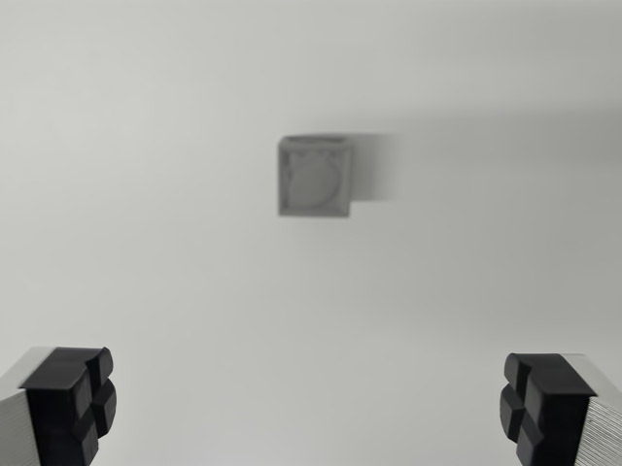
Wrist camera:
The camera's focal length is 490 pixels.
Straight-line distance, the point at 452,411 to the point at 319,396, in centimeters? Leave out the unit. 12.6
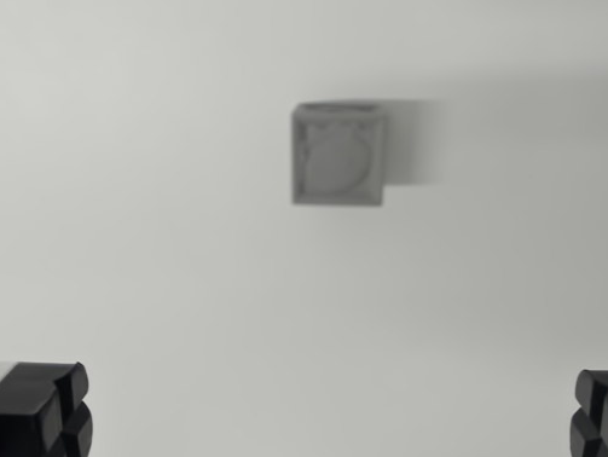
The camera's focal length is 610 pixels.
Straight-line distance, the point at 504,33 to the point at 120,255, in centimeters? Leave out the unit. 29.0
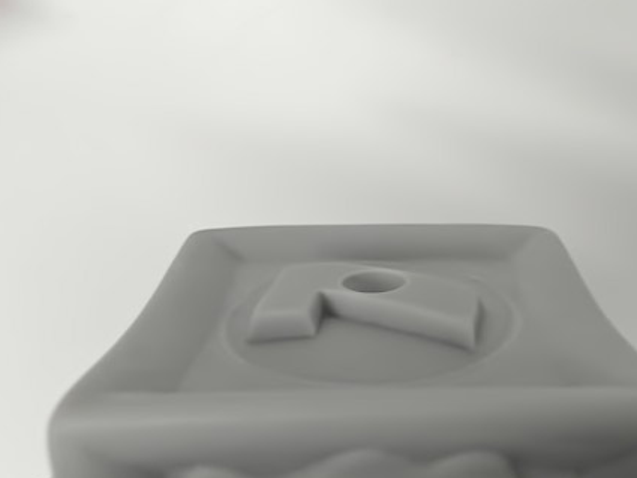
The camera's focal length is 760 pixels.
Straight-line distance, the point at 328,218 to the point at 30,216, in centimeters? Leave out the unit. 11.1
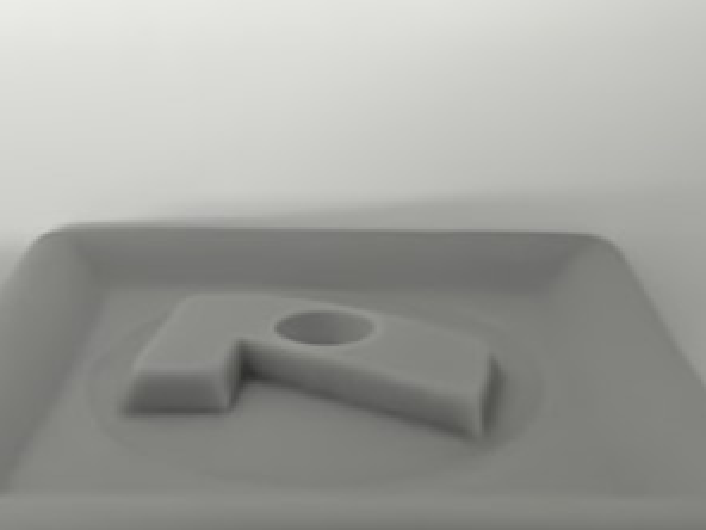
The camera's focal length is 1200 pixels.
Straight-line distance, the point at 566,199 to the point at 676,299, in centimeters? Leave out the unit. 1.5
